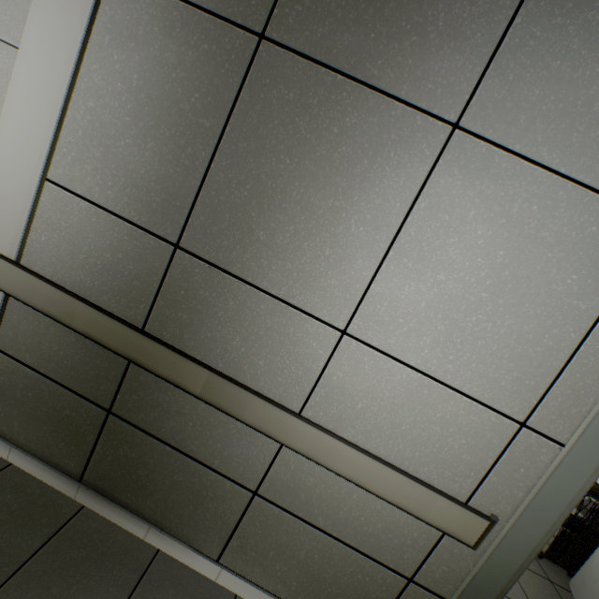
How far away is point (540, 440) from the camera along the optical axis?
4.51 ft

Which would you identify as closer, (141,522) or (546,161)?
(546,161)

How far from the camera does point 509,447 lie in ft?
4.58

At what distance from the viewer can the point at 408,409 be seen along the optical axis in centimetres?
144

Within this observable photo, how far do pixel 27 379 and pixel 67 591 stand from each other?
106 centimetres

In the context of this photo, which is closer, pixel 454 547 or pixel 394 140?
pixel 394 140

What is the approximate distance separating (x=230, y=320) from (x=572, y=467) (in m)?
1.70

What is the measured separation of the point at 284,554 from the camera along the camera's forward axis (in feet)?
5.34

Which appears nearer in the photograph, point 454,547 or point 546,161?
point 546,161

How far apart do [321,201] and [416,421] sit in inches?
44.6

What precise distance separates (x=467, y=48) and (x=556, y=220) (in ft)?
2.60

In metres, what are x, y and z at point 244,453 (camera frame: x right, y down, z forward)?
(-0.29, 0.81, 1.58)

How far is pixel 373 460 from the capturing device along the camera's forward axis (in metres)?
1.43

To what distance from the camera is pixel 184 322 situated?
153cm

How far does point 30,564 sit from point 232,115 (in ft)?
7.52

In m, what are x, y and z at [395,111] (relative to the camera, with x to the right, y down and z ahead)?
(0.41, -0.80, 1.28)

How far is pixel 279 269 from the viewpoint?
1.43 metres

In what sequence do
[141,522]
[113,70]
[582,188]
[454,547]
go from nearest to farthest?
[582,188]
[113,70]
[454,547]
[141,522]

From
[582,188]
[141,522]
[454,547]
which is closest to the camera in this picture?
[582,188]

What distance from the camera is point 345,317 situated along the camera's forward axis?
142 centimetres

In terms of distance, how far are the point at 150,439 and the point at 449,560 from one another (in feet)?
5.49

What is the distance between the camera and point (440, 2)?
120 centimetres

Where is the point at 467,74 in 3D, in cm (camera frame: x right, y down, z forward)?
(69, -92, 122)
